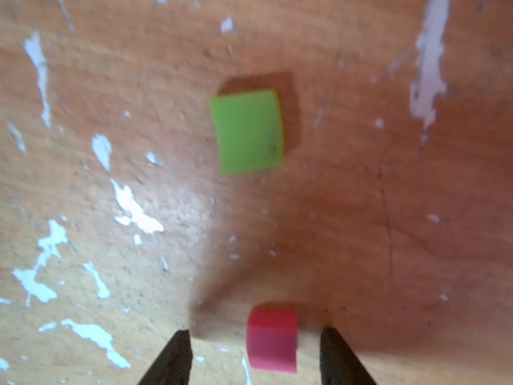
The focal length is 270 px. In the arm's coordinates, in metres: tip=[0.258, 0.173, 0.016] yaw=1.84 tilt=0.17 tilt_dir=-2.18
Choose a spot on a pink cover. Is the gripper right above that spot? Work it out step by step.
Pink cover: at (272, 341)
Going straight down, the gripper lands at: (258, 344)
Error right in the image: about 0.006 m
Error up in the image: about 0.006 m
Image right, in the arm's axes = (cos(yaw), sin(yaw)) = (cos(1.84), sin(1.84)) = (-0.266, 0.964)
Image up, in the arm's axes = (-sin(yaw), cos(yaw)) = (-0.964, -0.266)
Move = error right * image right + error up * image up = 0.006 * (-0.266, 0.964) + 0.006 * (-0.964, -0.266) = (-0.007, 0.004) m
New position = tip + move = (0.258, 0.173) + (-0.007, 0.004) = (0.251, 0.177) m
Length of the move = sqrt((-0.007)^2 + 0.004^2) = 0.008 m
Lined up (within 0.02 m)? 0.008 < 0.02, so yes
